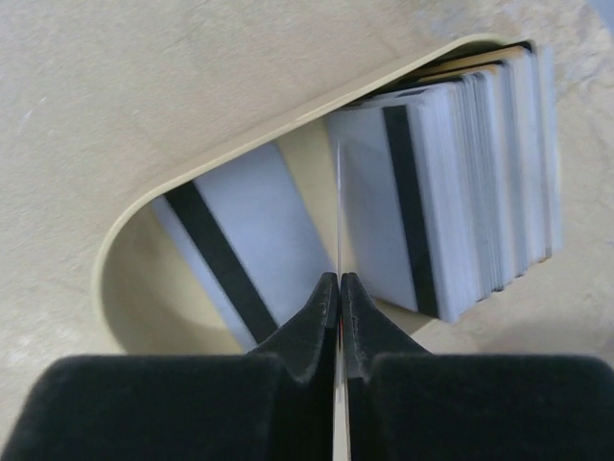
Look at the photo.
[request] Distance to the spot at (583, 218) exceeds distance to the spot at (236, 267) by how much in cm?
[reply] 7.0
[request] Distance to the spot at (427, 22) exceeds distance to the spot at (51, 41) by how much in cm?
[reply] 4.2
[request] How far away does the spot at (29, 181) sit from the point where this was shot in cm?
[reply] 15.3
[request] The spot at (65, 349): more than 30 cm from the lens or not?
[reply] no
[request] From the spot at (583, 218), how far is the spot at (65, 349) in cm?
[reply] 29.2
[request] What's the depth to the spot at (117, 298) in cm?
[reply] 16.8
